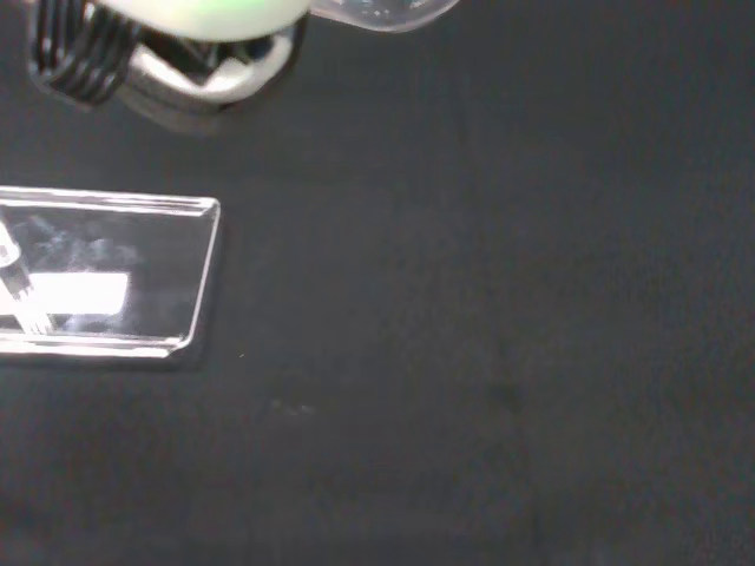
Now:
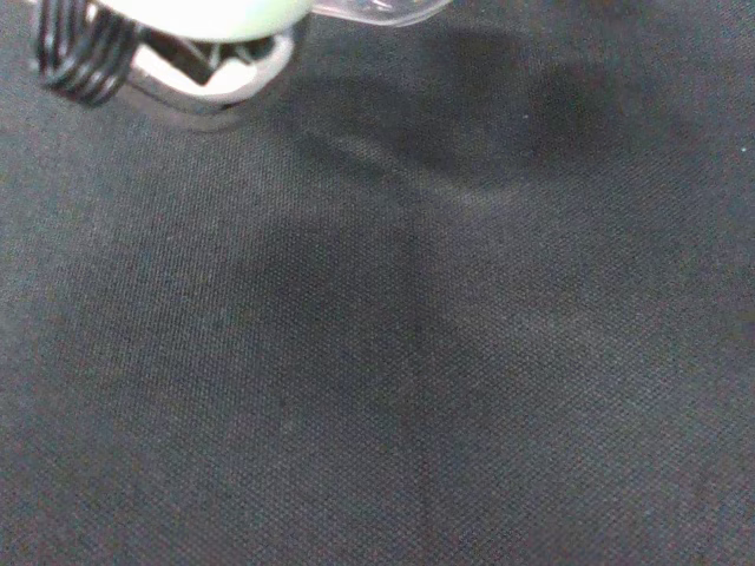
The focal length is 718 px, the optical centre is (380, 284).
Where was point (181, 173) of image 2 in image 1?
[406, 306]
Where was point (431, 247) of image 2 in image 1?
[511, 337]
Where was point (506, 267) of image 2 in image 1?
[541, 345]
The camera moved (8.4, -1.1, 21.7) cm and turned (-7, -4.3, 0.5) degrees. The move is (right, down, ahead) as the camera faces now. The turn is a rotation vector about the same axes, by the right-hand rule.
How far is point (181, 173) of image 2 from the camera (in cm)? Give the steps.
In image 1: (406, 306)
Lens distortion: small
Corrected for the turn = (406, 306) rotated by (7, 4.3, -0.5) degrees = (460, 217)
Disparity in x = 460 - 181 = 279 px
Pixels from centre = 460 - 380 = 80 px
Depth = (focal length × move right - pixels from centre × move ahead) / disparity = (718 × 8.4 - 80 × 21.7) / 279 = (6031.2 - 1736) / 279 = 4295.2 / 279 = 15.4 cm
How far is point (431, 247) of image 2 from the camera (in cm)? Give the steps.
In image 1: (511, 337)
Lens distortion: small
Corrected for the turn = (511, 337) rotated by (7, 4.3, -0.5) degrees = (567, 248)
Disparity in x = 567 - 431 = 136 px
Pixels from centre = 567 - 380 = 187 px
Depth = (focal length × move right - pixels from centre × move ahead) / disparity = (718 × 8.4 - 187 × 21.7) / 136 = (6031.2 - 4057.9) / 136 = 1973.3 / 136 = 14.5 cm
